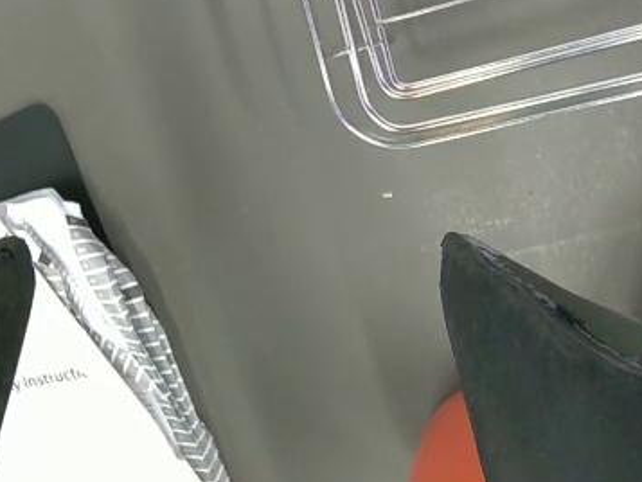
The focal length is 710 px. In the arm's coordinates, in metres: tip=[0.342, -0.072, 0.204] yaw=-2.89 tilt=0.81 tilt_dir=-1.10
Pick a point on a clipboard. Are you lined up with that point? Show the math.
Clipboard: at (36, 160)
Going straight down, the gripper lands at: (330, 168)
Error right in the picture ≈ -0.150 m
Error up in the picture ≈ 0.001 m
Picture right, in the arm's axes = (cos(yaw), sin(yaw)) = (cos(-2.89), sin(-2.89)) = (-0.969, -0.249)
Picture up, in the arm's axes = (-sin(yaw), cos(yaw)) = (0.249, -0.969)
Move = error right · picture right + error up · picture up = -0.150 · (-0.969, -0.249) + 0.001 · (0.249, -0.969) = (0.146, 0.036) m
Goal = tip + move = (0.342, -0.072) + (0.146, 0.036) = (0.488, -0.036) m
Distance to move = √(0.146² + 0.036²) = 0.150 m
Lined up (within 0.02 m)? 0.150 ≥ 0.02, so no
